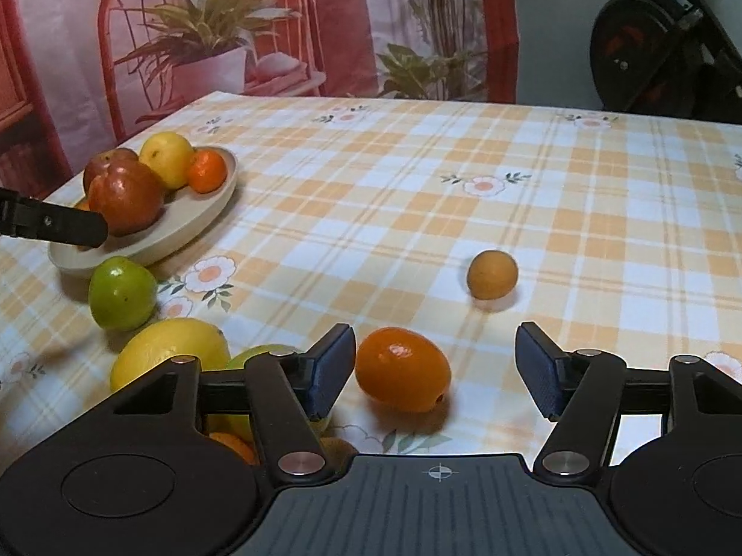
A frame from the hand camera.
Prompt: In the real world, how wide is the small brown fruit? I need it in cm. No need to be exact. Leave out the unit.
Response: 3

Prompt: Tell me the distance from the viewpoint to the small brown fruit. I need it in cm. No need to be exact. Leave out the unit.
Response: 23

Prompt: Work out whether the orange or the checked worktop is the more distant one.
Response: checked worktop

